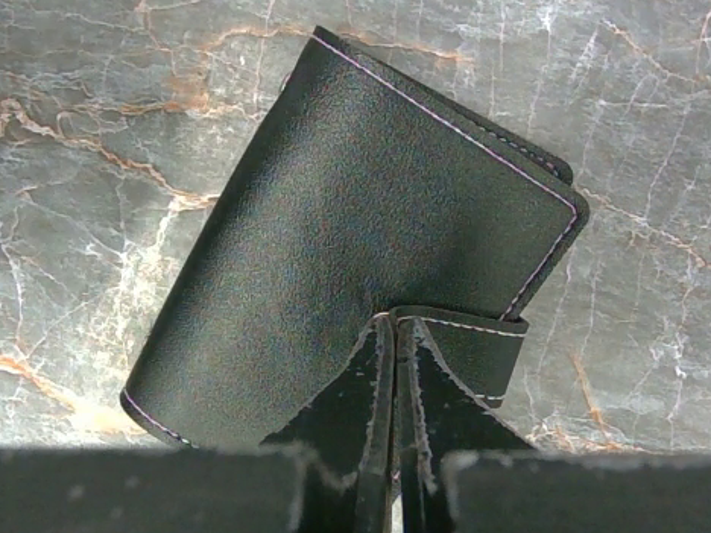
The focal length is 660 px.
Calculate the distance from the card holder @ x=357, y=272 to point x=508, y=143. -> It comes to 47 millimeters.
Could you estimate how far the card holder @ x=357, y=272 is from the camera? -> It's roughly 159 millimeters from the lens.
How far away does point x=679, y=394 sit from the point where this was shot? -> Its depth is about 174 millimeters.
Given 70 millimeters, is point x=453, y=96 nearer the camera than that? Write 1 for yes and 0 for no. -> 0
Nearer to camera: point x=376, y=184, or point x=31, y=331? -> Point x=376, y=184 is nearer.
